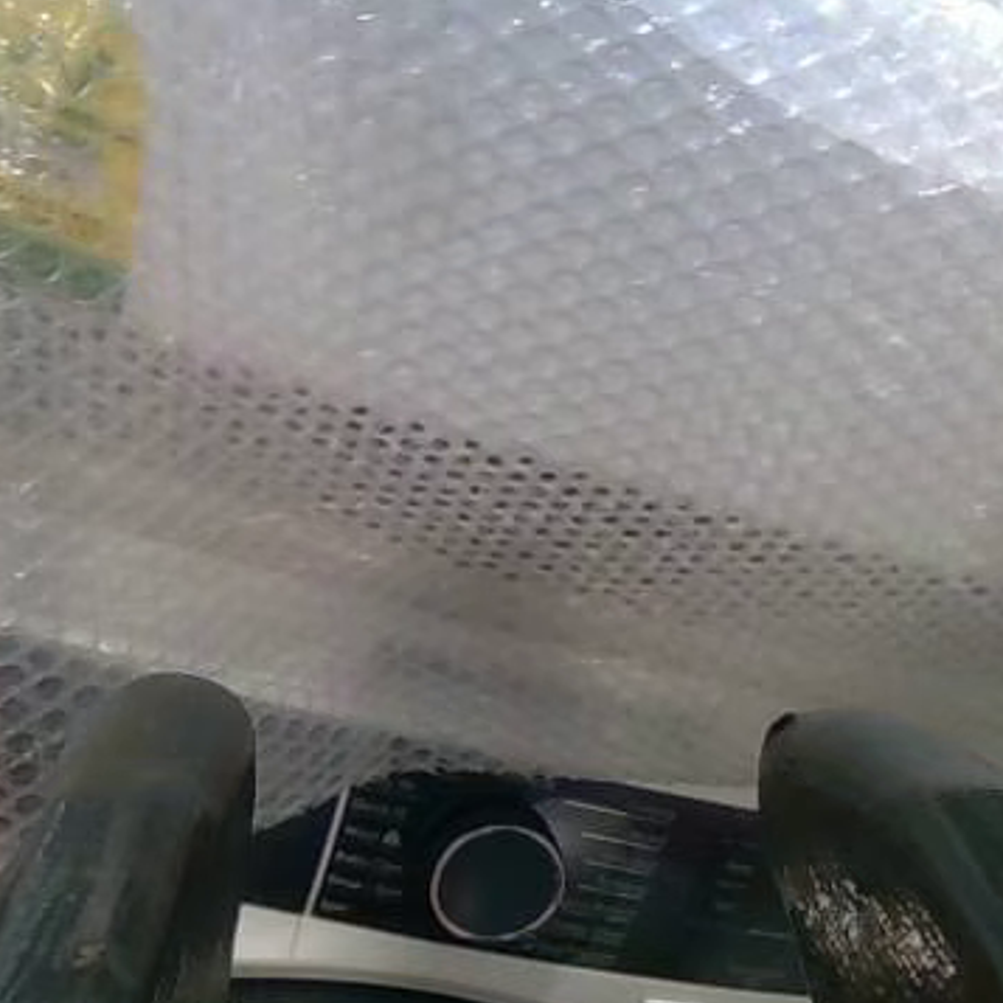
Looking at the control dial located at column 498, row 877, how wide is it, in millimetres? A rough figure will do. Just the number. 48
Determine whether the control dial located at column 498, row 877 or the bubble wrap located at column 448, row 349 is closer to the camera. bubble wrap
